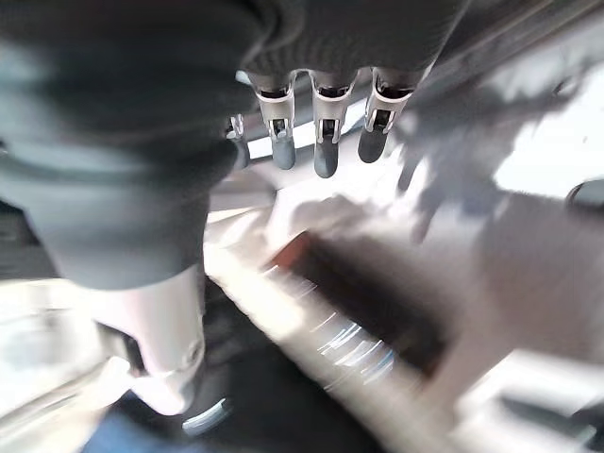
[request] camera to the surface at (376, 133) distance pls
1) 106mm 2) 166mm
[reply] 2)
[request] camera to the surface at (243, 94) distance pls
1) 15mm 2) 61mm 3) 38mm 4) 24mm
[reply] 2)
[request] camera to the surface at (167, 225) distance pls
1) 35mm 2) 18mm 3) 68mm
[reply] 3)
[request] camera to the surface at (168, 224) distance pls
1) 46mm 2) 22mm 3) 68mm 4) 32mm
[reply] 3)
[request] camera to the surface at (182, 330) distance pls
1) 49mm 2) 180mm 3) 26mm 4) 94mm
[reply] 4)
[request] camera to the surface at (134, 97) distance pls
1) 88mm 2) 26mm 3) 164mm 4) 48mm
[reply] 4)
